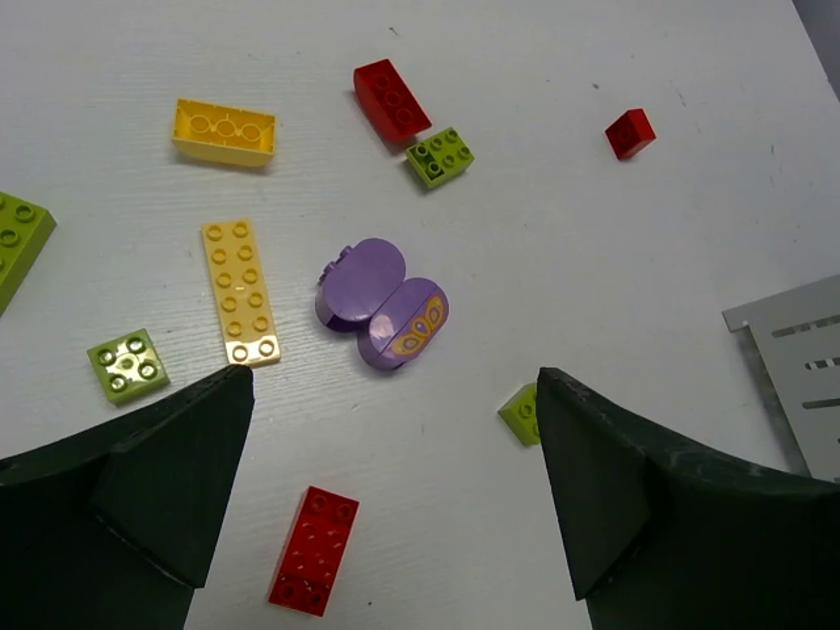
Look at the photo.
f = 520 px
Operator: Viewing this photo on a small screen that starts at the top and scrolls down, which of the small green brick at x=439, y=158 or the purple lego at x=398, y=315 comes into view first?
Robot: the small green brick
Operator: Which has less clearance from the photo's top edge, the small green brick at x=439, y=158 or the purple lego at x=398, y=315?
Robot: the small green brick
